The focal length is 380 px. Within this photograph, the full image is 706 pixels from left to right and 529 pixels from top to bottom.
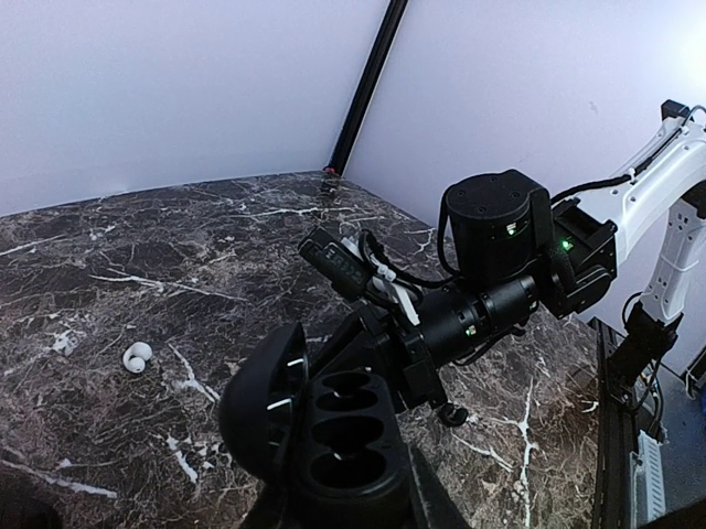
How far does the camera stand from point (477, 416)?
1.142ft

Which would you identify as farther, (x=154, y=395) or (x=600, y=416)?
(x=600, y=416)

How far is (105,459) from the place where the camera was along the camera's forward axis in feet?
0.628

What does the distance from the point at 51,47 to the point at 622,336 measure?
1112 millimetres

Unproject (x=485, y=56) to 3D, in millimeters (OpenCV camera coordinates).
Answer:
(310, -457, 699)

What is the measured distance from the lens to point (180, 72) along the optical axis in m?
0.480

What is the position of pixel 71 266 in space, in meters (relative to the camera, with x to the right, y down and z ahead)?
(-0.284, 0.000, 0.324)

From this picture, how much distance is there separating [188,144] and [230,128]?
0.089 m

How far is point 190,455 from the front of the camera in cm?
22.2

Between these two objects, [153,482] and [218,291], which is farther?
[218,291]

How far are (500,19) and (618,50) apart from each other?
26.4 centimetres

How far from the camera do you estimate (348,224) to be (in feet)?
2.136

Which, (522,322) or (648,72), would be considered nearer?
(522,322)

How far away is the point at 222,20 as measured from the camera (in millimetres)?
479

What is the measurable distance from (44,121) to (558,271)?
0.576 m

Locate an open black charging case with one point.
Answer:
[353,441]

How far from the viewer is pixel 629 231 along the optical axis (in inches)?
10.26

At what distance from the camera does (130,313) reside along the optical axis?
308 millimetres
